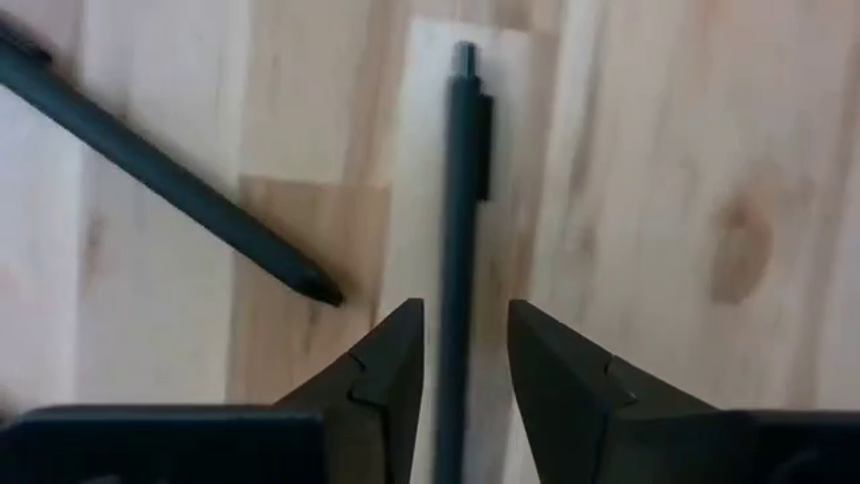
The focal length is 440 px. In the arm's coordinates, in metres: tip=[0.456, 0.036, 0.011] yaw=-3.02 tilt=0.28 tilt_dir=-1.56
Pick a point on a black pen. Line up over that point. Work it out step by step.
Black pen: pixel (28, 78)
Where the gripper would land: (466, 306)
Error right in the image ≈ -0.117 m
Error up in the image ≈ 0.065 m
Image right, in the arm's axes = (cos(yaw), sin(yaw)) = (cos(-3.02), sin(-3.02)) = (-0.993, -0.121)
Image up, in the arm's axes = (-sin(yaw), cos(yaw)) = (0.121, -0.993)
Move = error right × image right + error up × image up = -0.117 × (-0.993, -0.121) + 0.065 × (0.121, -0.993) = (0.124, -0.050) m
New position = tip + move = (0.456, 0.036) + (0.124, -0.050) = (0.580, -0.014) m
Distance to move = √(0.124² + (-0.050)²) = 0.134 m
Already lined up (within 0.02 m)? 0.134 ≥ 0.02, so no
